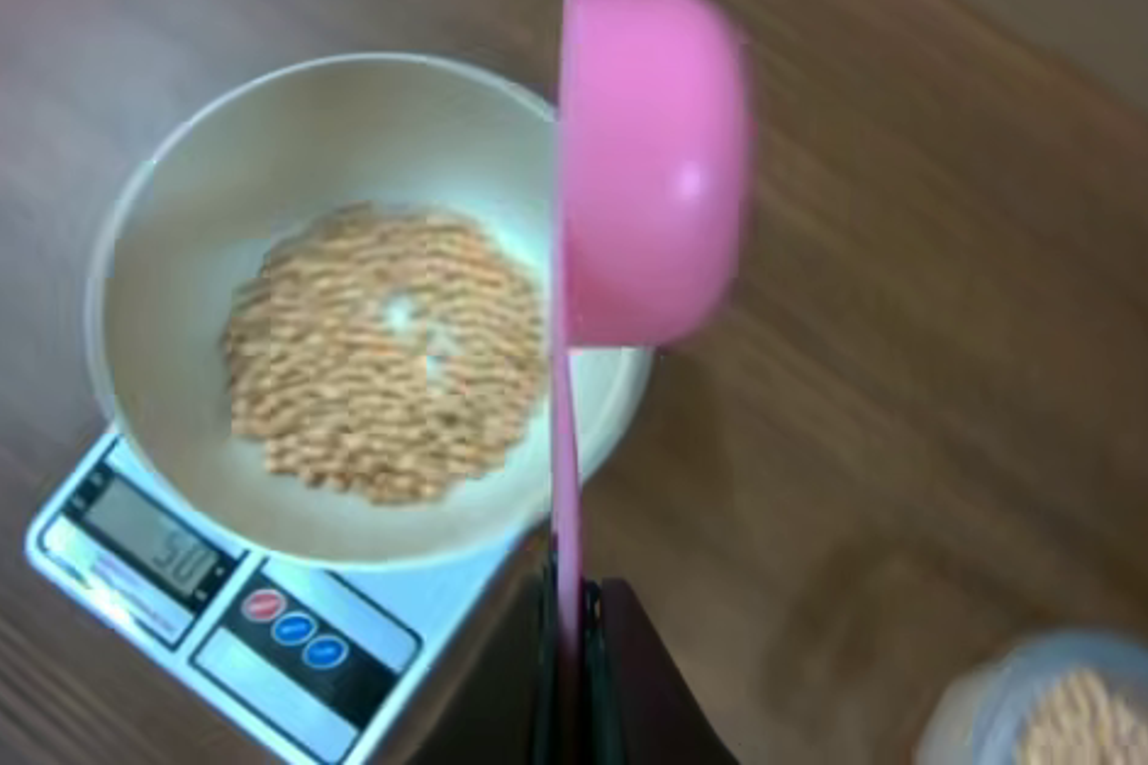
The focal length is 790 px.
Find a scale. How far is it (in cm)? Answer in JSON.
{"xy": [303, 644], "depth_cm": 28.6}
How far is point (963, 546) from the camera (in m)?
0.343
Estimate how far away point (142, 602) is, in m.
0.287
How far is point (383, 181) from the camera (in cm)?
30.7
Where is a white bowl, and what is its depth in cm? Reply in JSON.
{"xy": [400, 130], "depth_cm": 29.2}
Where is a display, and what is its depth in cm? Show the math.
Pixel: (125, 517)
Edge pixels: (100, 495), (203, 577)
Size in the image = √((203 − 100)² + (577 − 495)²) = 132 px
Physical size ≈ 5.0 cm
Distance from the camera = focal length × physical size / size in the image = 790 × 5.0 / 132 = 29.9 cm
